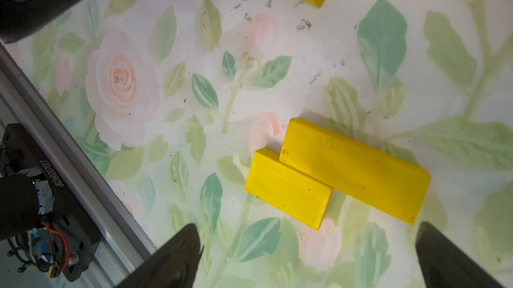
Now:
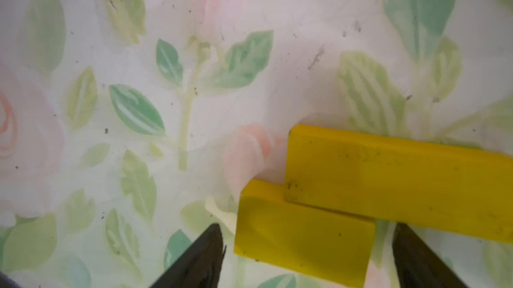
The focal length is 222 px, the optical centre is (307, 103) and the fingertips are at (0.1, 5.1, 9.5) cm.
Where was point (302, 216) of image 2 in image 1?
[288, 173]
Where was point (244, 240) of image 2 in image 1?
[252, 182]
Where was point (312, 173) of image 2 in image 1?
[299, 147]
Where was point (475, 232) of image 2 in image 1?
[389, 211]
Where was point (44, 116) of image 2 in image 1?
[152, 85]
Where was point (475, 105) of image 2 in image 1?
[411, 125]
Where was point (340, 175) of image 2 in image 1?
[314, 152]
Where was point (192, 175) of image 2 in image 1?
[228, 138]
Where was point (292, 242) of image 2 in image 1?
[279, 189]
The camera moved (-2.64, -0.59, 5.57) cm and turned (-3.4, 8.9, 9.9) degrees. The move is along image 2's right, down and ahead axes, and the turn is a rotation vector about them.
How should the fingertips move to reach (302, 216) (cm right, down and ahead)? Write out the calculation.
Match in image 1: (288, 173)
Lens distortion: small
Without the rotation = (288, 173) rotated by (3.4, -8.9, -9.9) degrees = (265, 165)
Parallax in y = 165 - 216 = -51 px
Pixels from centre = 165 - 103 = 62 px
Depth = (focal length * move down - pixels from centre * move ahead) / parallax = (222 * (-0.59) - 62 * 5.57) / (-51) = (-130.98 - 345.34) / (-51) = -476.32 / (-51) = 9.3 cm
Right of the camera ~ -0.2 cm
Down from the camera ~ 4.4 cm
From the fingertips = (right, down, depth) - fingertips = (-0.2, 4.4, 9.3) - (0.1, 5.1, 9.5) = (-0.3, -0.7, -0.2) cm
Between the fingers? yes
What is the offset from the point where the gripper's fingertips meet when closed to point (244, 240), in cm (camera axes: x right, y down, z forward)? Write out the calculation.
Match in image 1: (252, 182)
Lens distortion: small
Without the rotation = (252, 182) rotated by (3.4, -8.9, -9.9) degrees = (229, 182)
Parallax in y = 182 - 240 = -58 px
Pixels from centre = 182 - 103 = 79 px
Depth = (focal length * move down - pixels from centre * move ahead) / parallax = (222 * (-0.59) - 79 * 5.57) / (-58) = (-130.98 - 440.03) / (-58) = -571.01 / (-58) = 9.8 cm
Right of the camera ~ -2.8 cm
Down from the camera ~ 5.7 cm
From the fingertips = (right, down, depth) - fingertips = (-2.8, 5.7, 9.8) - (0.1, 5.1, 9.5) = (-2.9, 0.6, 0.3) cm
Between the fingers? maybe
